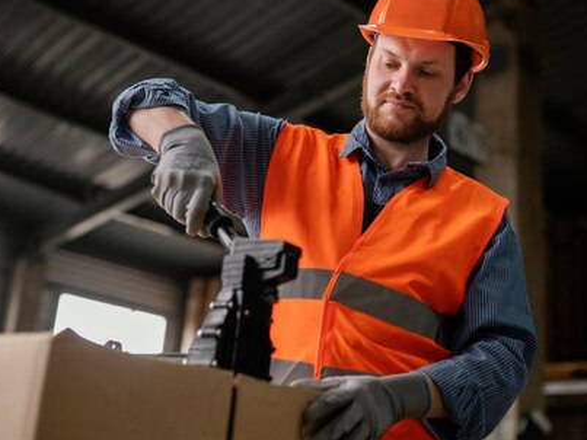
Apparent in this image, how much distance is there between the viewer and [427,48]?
1986mm

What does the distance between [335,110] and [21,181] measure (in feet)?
13.3

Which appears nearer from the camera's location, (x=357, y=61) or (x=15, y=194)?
(x=357, y=61)

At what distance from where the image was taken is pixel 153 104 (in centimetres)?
177

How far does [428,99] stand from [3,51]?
22.0ft

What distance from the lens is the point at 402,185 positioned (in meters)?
1.89

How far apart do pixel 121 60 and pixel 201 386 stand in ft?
23.2

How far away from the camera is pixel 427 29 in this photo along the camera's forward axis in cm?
197

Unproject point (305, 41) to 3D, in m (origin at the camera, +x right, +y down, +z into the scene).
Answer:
(0.10, -1.56, 7.41)

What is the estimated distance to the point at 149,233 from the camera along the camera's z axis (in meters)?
12.3

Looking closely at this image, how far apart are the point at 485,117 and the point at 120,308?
8709 mm

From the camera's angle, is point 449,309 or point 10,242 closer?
point 449,309

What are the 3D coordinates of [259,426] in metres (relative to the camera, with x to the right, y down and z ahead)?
(-0.05, 0.28, 1.18)

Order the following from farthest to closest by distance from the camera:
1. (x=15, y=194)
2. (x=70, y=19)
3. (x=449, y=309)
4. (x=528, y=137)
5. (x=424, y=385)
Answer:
1. (x=15, y=194)
2. (x=70, y=19)
3. (x=528, y=137)
4. (x=449, y=309)
5. (x=424, y=385)

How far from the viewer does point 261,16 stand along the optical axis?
717 cm

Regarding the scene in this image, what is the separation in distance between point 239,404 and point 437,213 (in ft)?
2.58

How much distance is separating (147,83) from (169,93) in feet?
0.19

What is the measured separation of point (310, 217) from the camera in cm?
179

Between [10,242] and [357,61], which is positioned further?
[10,242]

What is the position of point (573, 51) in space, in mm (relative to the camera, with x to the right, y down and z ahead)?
(2524, -1519, 7703)

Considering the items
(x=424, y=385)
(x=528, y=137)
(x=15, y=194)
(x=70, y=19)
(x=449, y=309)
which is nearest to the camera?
(x=424, y=385)

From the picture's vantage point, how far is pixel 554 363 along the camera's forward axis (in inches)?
340

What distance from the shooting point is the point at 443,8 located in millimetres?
1983
